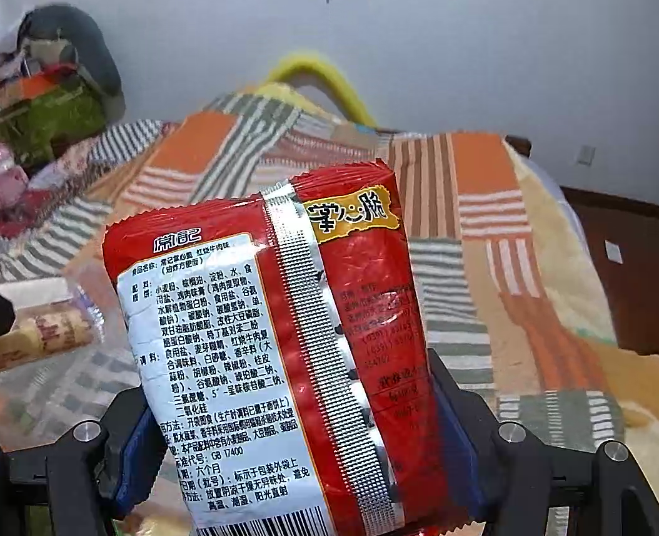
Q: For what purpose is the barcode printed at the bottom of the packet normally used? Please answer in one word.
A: Scanning
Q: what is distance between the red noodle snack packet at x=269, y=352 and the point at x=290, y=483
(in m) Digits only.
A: 0.030
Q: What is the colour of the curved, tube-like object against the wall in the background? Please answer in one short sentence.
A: The curved object is yellow.
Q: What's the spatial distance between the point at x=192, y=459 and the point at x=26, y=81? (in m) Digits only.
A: 1.658
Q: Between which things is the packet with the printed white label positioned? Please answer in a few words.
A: Between the gripper's jaws
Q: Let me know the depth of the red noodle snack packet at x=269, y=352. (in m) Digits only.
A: 0.083
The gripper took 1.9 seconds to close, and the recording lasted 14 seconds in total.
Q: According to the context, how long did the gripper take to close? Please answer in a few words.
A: 1.9 seconds
